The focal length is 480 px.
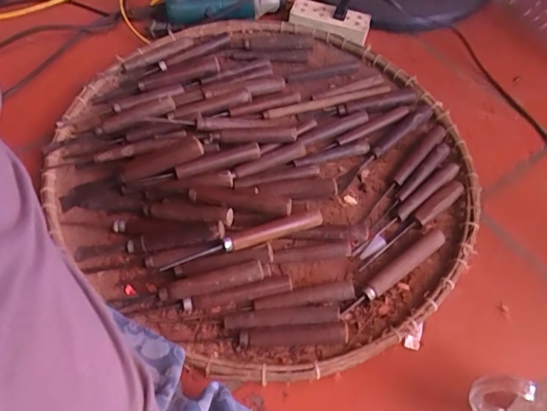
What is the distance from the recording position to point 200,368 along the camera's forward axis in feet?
1.49

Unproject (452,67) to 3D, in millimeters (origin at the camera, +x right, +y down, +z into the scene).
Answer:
(253, -195, 673)

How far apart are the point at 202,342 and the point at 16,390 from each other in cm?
32.3

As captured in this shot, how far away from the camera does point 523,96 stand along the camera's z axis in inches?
29.78

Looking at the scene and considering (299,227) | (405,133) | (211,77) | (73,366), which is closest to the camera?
(73,366)

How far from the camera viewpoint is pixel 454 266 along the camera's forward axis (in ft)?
1.67

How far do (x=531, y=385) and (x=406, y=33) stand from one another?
508 millimetres

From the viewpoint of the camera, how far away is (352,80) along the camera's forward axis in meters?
0.68

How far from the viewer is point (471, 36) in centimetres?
67.1

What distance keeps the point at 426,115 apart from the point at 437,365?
32.4 centimetres

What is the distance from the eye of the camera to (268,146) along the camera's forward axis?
0.60 meters

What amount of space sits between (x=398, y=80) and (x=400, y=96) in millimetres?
29

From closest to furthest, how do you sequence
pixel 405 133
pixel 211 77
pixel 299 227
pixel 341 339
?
pixel 341 339, pixel 299 227, pixel 405 133, pixel 211 77

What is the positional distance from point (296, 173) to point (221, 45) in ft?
0.79

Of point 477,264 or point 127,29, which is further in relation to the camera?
point 127,29

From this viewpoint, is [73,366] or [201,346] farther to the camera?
[201,346]

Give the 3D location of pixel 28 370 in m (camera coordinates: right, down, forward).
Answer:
(-0.089, 0.060, 0.172)

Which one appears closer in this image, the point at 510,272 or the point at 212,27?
the point at 510,272

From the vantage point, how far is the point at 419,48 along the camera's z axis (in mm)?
658

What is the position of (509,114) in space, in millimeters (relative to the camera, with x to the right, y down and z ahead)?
(318, -123, 641)

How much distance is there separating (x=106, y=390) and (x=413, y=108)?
55.5cm

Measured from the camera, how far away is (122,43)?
675 millimetres

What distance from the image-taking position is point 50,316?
0.600 ft
